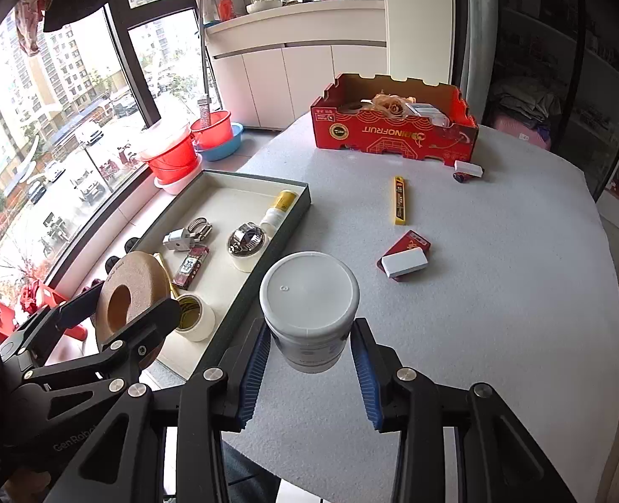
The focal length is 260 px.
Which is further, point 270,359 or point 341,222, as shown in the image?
point 341,222

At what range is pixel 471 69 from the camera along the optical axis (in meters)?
0.596

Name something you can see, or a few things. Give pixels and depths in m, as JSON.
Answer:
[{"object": "white bottle", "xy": [310, 307], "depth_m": 0.094}, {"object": "counter", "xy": [497, 307], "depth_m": 0.239}]

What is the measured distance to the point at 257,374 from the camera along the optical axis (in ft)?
0.295

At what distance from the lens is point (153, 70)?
109.5cm

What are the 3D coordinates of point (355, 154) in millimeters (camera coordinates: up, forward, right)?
(176, 444, 82)

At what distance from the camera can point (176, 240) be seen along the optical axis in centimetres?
32.0

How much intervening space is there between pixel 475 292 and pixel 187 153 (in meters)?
1.453

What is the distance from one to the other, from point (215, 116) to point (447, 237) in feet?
5.479

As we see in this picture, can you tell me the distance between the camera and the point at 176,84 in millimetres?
1281

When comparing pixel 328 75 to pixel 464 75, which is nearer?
pixel 464 75

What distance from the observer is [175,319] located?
125 millimetres

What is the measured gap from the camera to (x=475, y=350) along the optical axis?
21.7 centimetres

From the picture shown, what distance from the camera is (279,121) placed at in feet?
4.877

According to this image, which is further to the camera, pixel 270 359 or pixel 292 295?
pixel 270 359

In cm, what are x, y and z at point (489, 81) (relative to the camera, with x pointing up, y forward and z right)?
(62.0, 61.5, 64.7)

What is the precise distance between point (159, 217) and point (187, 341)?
206 mm

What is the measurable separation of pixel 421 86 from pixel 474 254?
1.454 ft
